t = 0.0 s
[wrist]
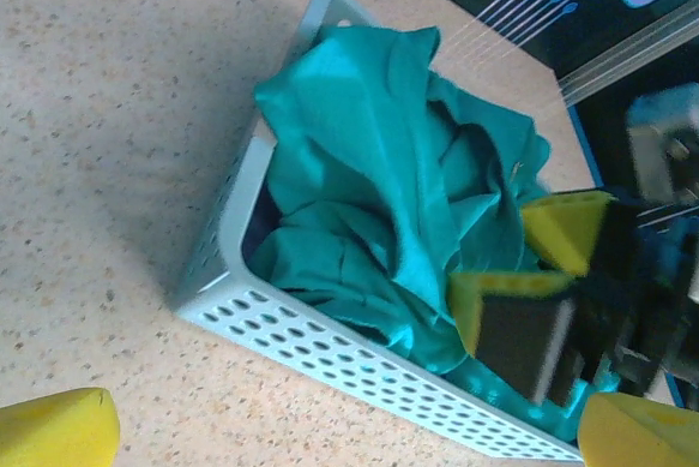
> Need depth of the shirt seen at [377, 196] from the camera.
19.8 centimeters
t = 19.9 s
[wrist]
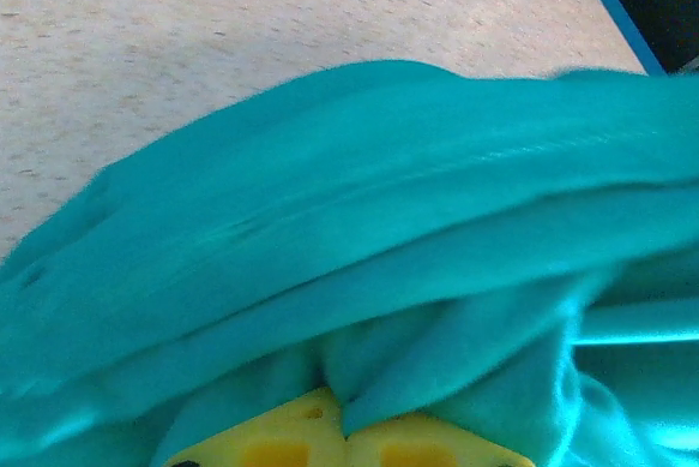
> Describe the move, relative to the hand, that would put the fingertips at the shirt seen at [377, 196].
right 0.5 centimeters, then up 4.2 centimeters, then forward 1.2 centimeters
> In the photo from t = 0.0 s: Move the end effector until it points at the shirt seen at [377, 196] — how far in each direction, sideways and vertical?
right 1.2 centimeters, then up 0.0 centimeters
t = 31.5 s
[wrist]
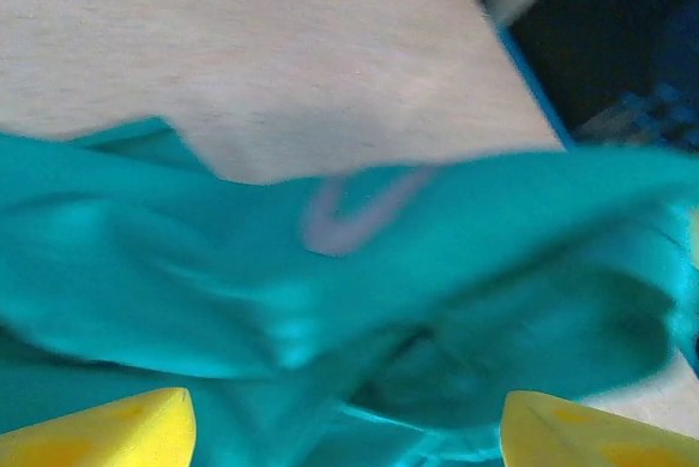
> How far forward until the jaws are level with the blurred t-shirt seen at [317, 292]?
6.2 centimeters
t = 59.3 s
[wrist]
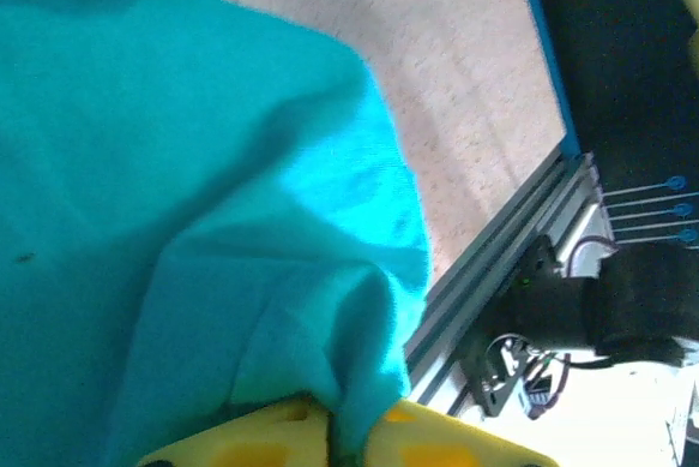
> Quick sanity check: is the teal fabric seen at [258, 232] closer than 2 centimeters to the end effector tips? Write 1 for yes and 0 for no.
0
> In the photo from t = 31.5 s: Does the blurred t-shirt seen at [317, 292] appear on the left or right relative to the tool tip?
left
